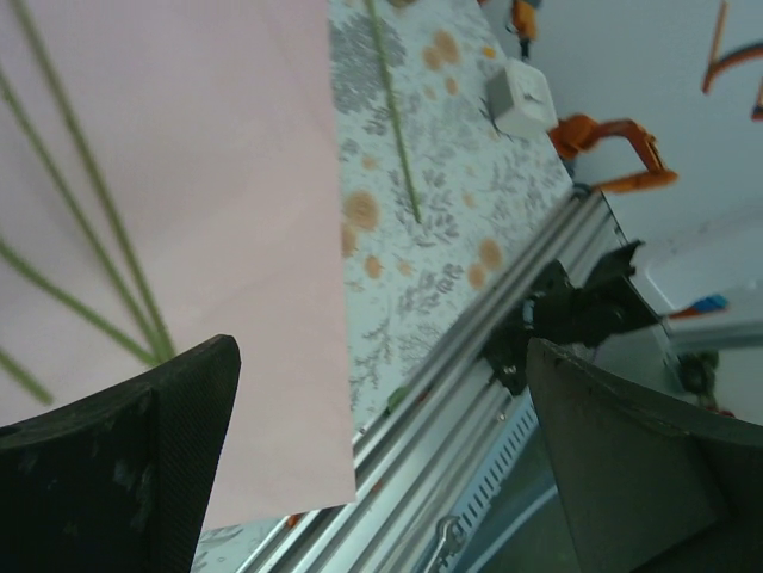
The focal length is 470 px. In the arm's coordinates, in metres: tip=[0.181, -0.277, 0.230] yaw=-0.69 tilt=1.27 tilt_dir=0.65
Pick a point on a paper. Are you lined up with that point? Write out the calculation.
Paper: at (203, 98)
Going straight down, the gripper lands at: (192, 396)
Error right in the picture ≈ -0.025 m (as if seen from straight overhead; perspective puts the point's pixel right of the landing spot)
Error up in the picture ≈ 0.227 m
Picture right, in the arm's axes = (cos(yaw), sin(yaw)) = (cos(-0.69), sin(-0.69)) = (0.771, -0.637)
Picture up, in the arm's axes = (-sin(yaw), cos(yaw)) = (0.637, 0.771)
Move = error right × picture right + error up × picture up = -0.025 × (0.771, -0.637) + 0.227 × (0.637, 0.771) = (0.125, 0.191) m
Target = tip + move = (0.181, -0.277) + (0.125, 0.191) = (0.306, -0.086) m
Length of the move = √(0.125² + 0.191²) = 0.228 m
Lined up (within 0.02 m)? 0.228 ≥ 0.02, so no
